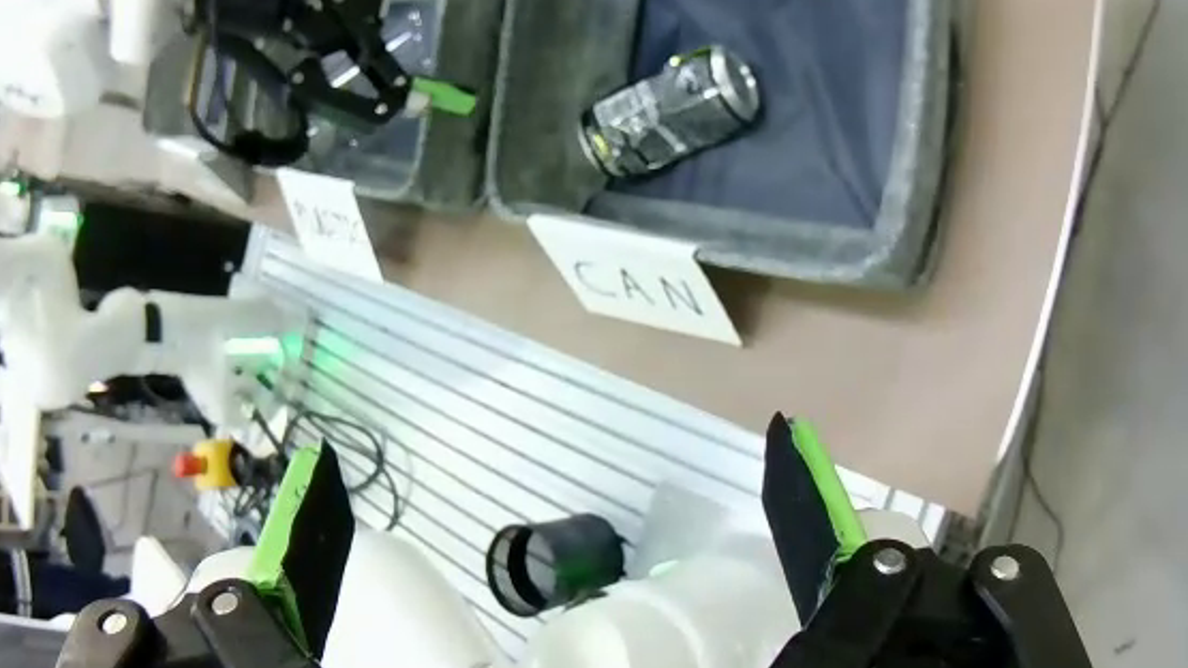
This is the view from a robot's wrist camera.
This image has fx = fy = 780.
Width across the dark can seen at (701,99), please. Use millimetres. Number only.
=> 56
